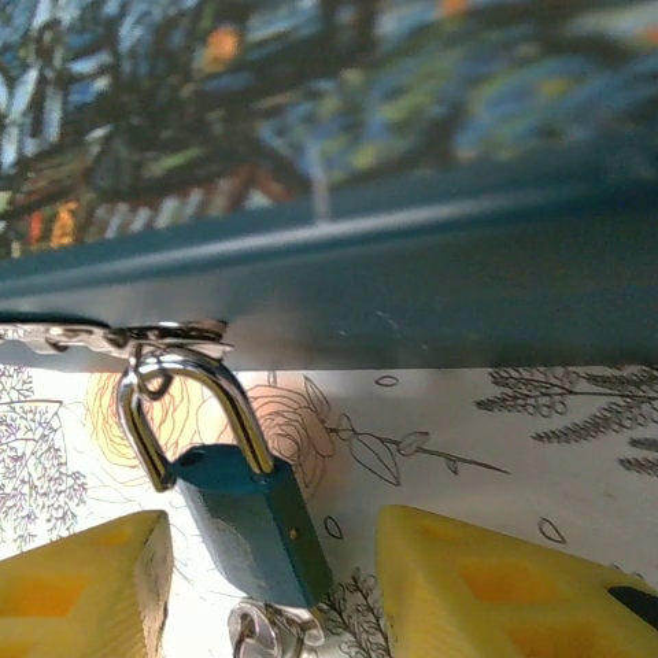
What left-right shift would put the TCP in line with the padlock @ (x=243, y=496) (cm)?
0.5 cm to the left or so.
